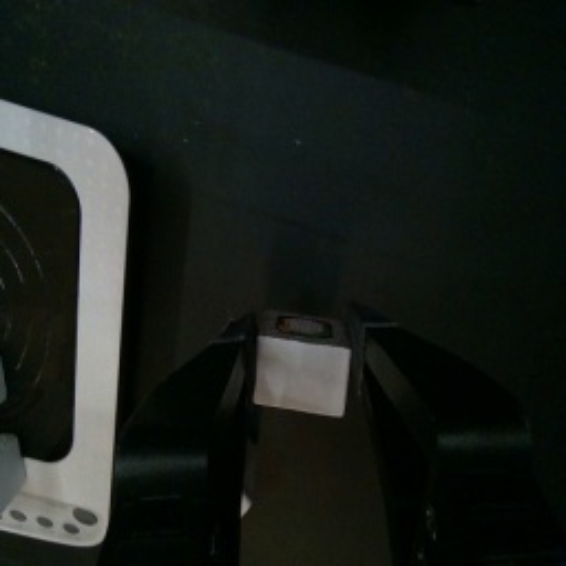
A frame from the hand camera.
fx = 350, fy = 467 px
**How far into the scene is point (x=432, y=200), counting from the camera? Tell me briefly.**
Point (x=432, y=200) sits 0.164 m from the camera.

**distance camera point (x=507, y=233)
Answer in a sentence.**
The distance between the camera and point (x=507, y=233) comes out to 0.165 m.

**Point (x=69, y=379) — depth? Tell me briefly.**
Point (x=69, y=379) appears at a camera distance of 0.174 m.

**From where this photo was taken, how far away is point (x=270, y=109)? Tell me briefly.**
Looking through the camera, point (x=270, y=109) is about 0.159 m away.

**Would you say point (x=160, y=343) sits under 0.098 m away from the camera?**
No.

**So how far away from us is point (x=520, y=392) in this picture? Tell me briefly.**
Point (x=520, y=392) lies at roughly 0.181 m from the camera.

